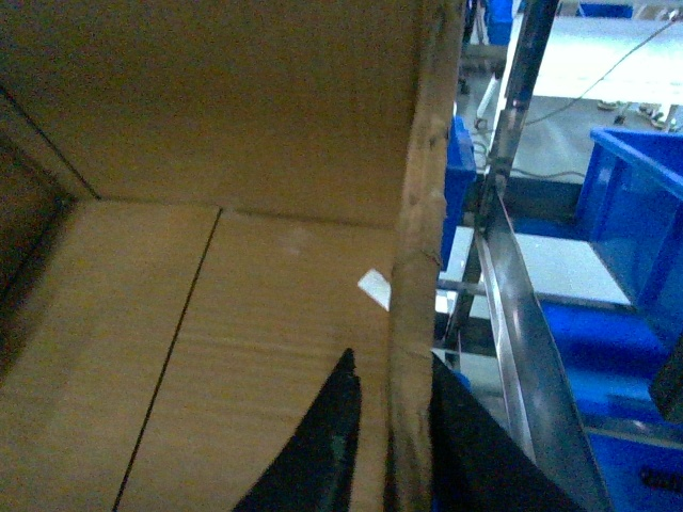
distant one of point (248, 37), point (17, 496):
point (17, 496)
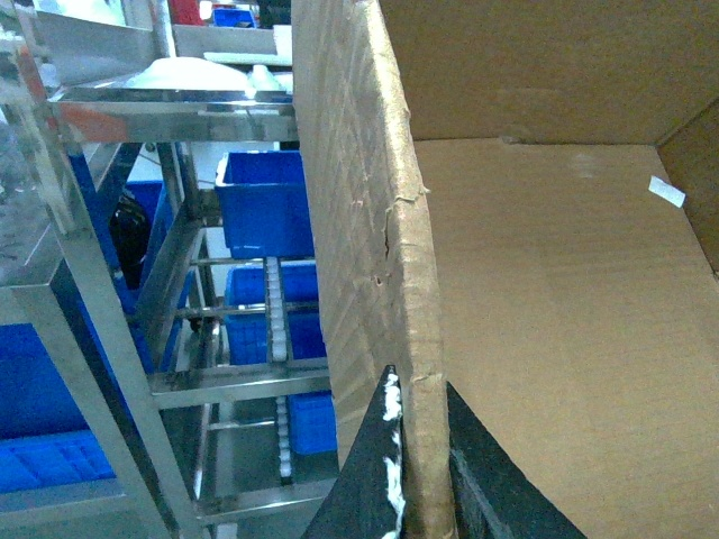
distant one of point (381, 321), point (621, 364):
point (621, 364)
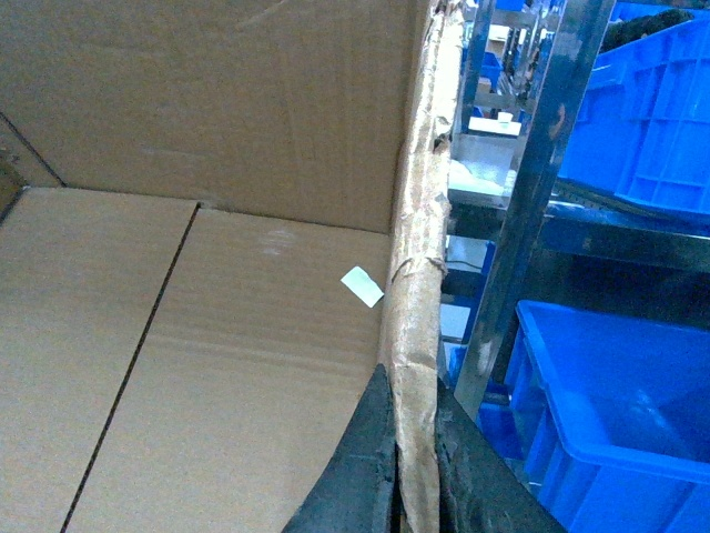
distant one of point (350, 139), point (653, 504):
point (653, 504)
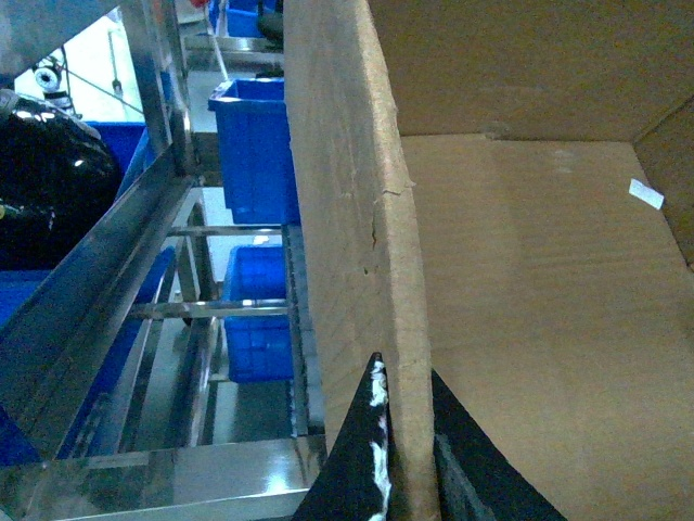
distant one of point (56, 308), point (49, 175):
point (49, 175)
